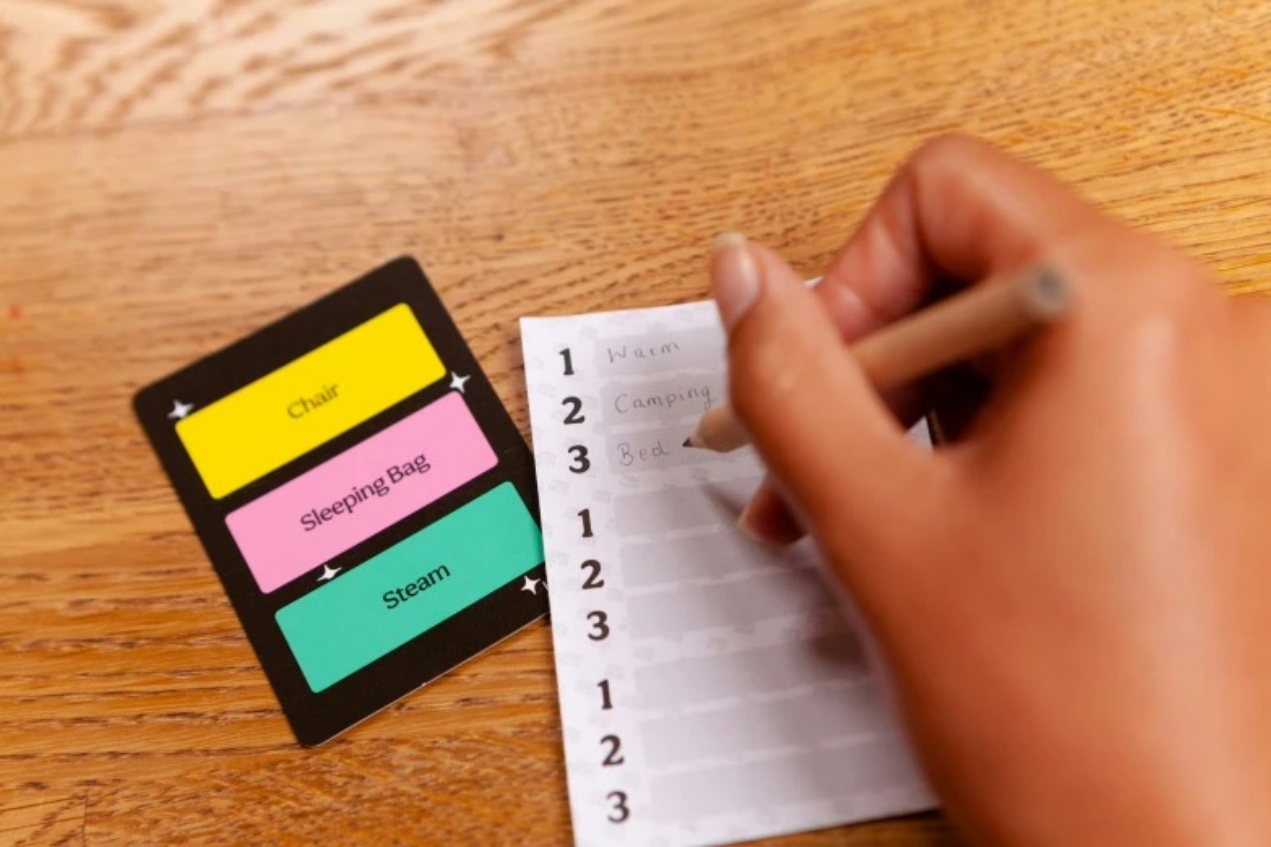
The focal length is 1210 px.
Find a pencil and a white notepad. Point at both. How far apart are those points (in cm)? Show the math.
Pencil: pixel (932, 339), depth ≈ 19.3 cm
White notepad: pixel (687, 609), depth ≈ 25.8 cm
Difference in the image plane ≈ 6.4 cm
Depth difference = 25.8 - 19.3 = 6.5 cm
Distance = √(difference in the image plane² + depth difference²) = √(6.4² + 6.5²) = 9.1 cm
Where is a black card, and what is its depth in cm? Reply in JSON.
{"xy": [357, 497], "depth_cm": 27.3}
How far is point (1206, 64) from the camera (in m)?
0.293
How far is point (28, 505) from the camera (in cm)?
27.6
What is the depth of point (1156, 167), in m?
0.285
